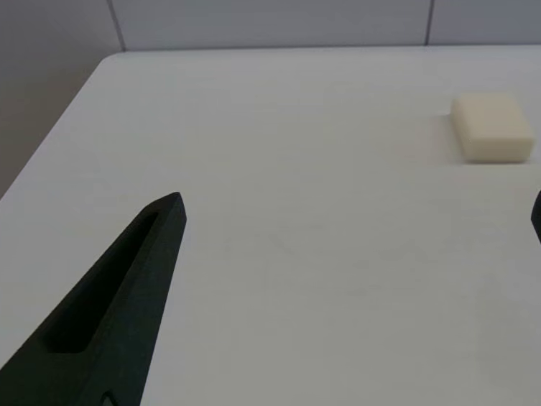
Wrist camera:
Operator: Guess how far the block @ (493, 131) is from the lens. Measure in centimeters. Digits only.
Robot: 41.7
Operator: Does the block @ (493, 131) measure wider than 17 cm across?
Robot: No
